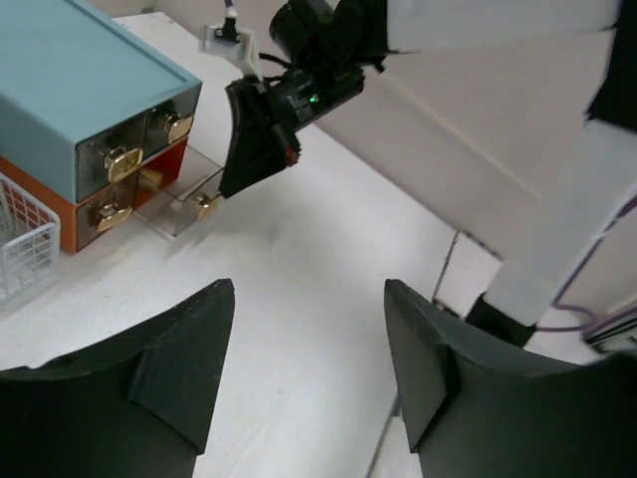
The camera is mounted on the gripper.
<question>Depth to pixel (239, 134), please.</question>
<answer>Around 41.5 cm.</answer>
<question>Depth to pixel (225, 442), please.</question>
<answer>Around 34.2 cm.</answer>
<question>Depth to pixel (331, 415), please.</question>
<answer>Around 40.0 cm.</answer>
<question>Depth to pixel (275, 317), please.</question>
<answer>Around 44.2 cm.</answer>
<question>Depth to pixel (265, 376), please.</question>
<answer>Around 39.4 cm.</answer>
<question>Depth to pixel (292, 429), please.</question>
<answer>Around 37.4 cm.</answer>
